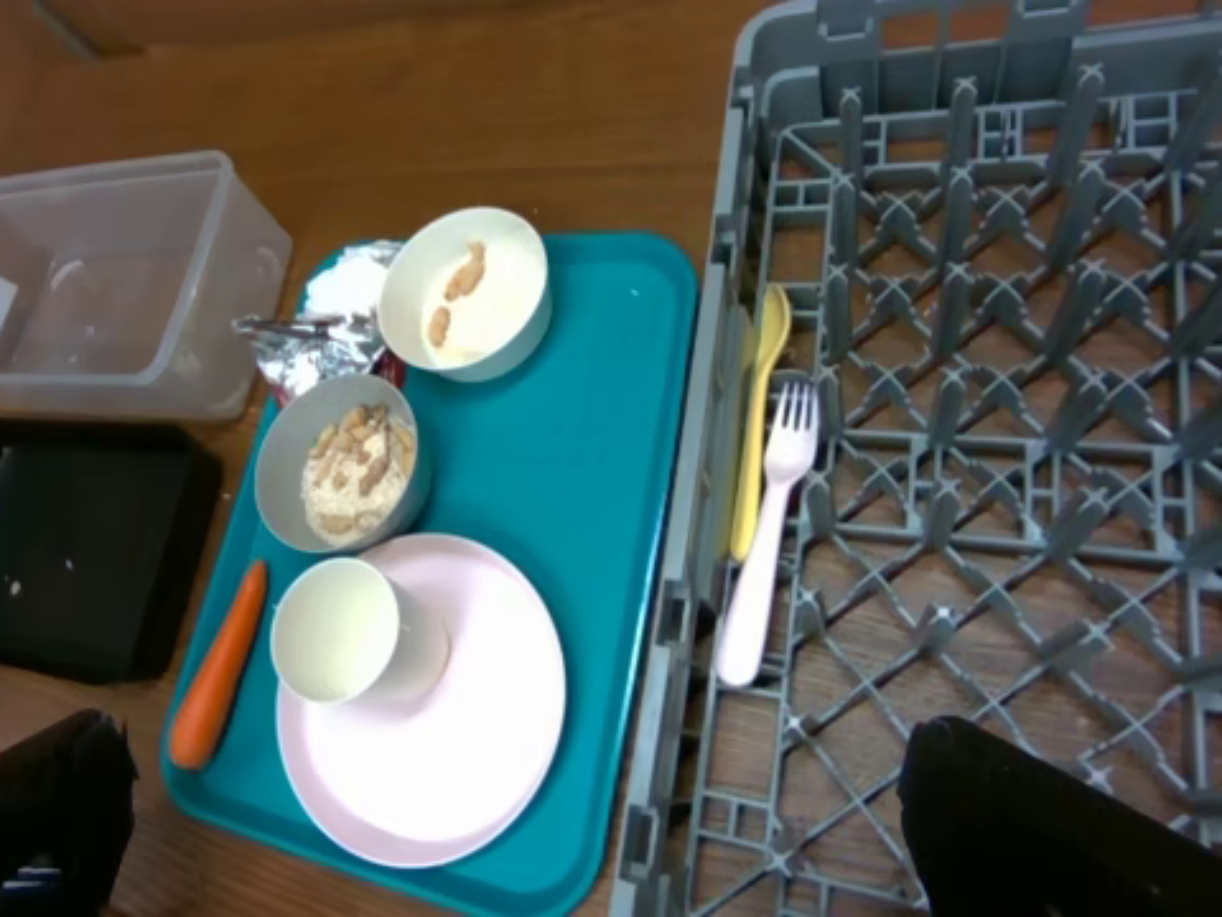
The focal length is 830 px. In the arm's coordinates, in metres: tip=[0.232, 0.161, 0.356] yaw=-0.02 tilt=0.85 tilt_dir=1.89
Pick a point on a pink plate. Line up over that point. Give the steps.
Pink plate: at (416, 778)
Going straight down, the gripper lands at: (768, 765)
Offset right in the picture: about -0.198 m
Offset up in the picture: about -0.008 m
Picture right, in the arm's axes = (cos(yaw), sin(yaw)) = (cos(-0.02), sin(-0.02)) = (1.000, -0.020)
Picture up, in the arm's axes = (-sin(yaw), cos(yaw)) = (0.020, 1.000)
Move = offset right * picture right + offset up * picture up = -0.198 * (1.000, -0.020) + (-0.008) * (0.020, 1.000) = (-0.198, -0.004) m
New position = tip + move = (0.232, 0.161) + (-0.198, -0.004) = (0.034, 0.157) m
Distance to move = sqrt((-0.198)^2 + (-0.004)^2) = 0.198 m
Lined up already (within 0.02 m)? 0.198 >= 0.02, so no
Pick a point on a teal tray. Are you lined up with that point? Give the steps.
Teal tray: at (553, 436)
Going straight down, the gripper lands at: (768, 765)
Offset right in the picture: about -0.114 m
Offset up in the picture: about 0.194 m
Picture right, in the arm's axes = (cos(yaw), sin(yaw)) = (cos(-0.02), sin(-0.02)) = (1.000, -0.020)
Picture up, in the arm's axes = (-sin(yaw), cos(yaw)) = (0.020, 1.000)
Move = offset right * picture right + offset up * picture up = -0.114 * (1.000, -0.020) + 0.194 * (0.020, 1.000) = (-0.110, 0.196) m
New position = tip + move = (0.232, 0.161) + (-0.110, 0.196) = (0.122, 0.357) m
Distance to move = sqrt((-0.110)^2 + 0.196^2) = 0.225 m
Lined up (within 0.02 m)? 0.225 >= 0.02, so no
